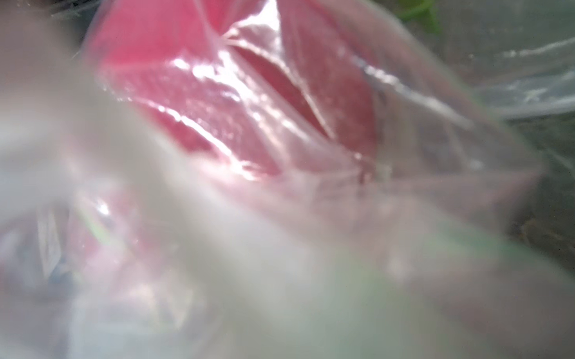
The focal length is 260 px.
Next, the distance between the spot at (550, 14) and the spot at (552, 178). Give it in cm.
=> 5.2 cm
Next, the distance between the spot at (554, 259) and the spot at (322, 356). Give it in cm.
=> 10.2 cm
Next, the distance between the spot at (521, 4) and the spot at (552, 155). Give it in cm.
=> 5.0 cm
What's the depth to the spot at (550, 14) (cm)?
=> 8.2 cm
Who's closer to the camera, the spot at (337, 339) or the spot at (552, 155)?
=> the spot at (552, 155)
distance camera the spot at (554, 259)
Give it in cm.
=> 9.9 cm
